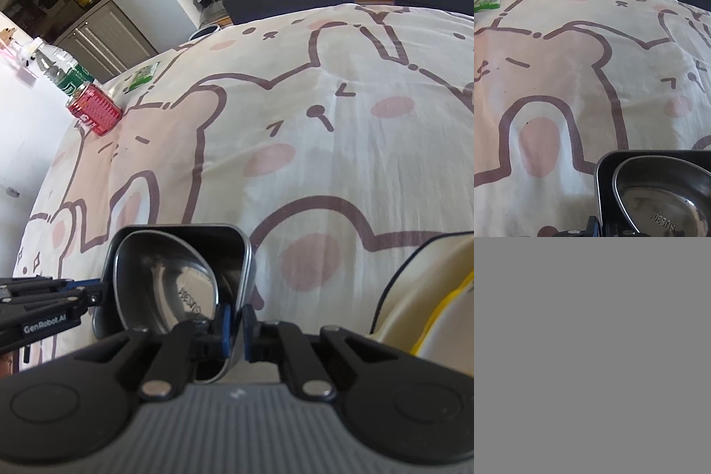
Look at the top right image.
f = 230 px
Operator: what depth is the spot at pixel (553, 14) at
Robot: 35.3cm.
Operator: Estimate the real-world distance between the spot at pixel (703, 85) and the spot at pixel (579, 198).
Robot: 24.4cm
Operator: please estimate depth for the spot at pixel (506, 72)
Robot: Roughly 26.4cm.
